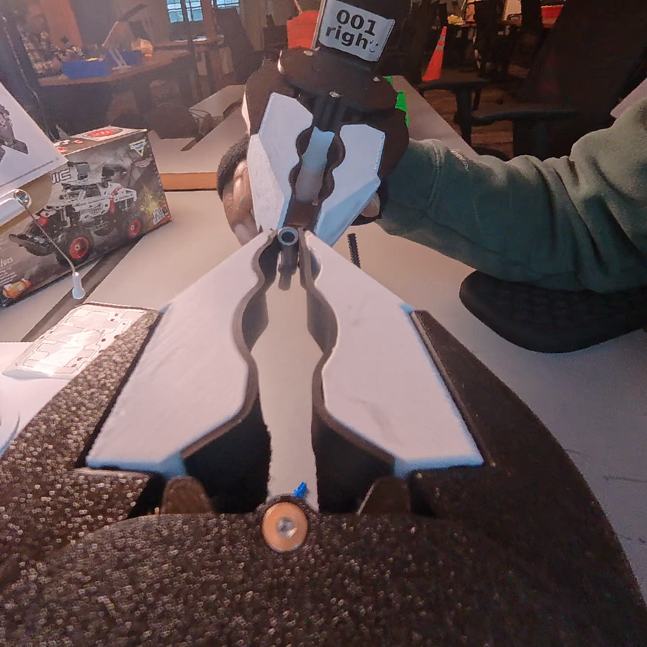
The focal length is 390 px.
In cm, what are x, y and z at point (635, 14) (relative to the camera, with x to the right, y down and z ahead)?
(75.6, -76.1, 93.7)

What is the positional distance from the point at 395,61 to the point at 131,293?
3.314m

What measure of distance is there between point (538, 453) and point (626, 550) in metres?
0.247

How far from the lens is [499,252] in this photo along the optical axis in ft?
1.232

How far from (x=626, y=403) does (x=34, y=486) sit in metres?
0.383

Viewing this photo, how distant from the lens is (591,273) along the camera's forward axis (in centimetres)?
37.9

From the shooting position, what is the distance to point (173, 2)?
14.043 ft

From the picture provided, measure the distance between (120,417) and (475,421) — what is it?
64 mm

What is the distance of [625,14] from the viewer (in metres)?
0.964

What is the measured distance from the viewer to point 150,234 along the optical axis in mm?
575

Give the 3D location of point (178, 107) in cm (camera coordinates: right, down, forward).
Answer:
(-37.8, -56.3, 93.1)

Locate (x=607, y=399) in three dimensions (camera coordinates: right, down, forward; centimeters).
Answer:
(21.6, 5.4, 33.1)

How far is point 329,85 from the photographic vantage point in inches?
8.10

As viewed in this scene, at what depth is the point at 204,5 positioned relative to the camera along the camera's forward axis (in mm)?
4392

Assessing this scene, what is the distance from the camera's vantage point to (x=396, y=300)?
10.2cm

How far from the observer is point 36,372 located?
35.0 cm

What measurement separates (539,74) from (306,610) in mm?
1633
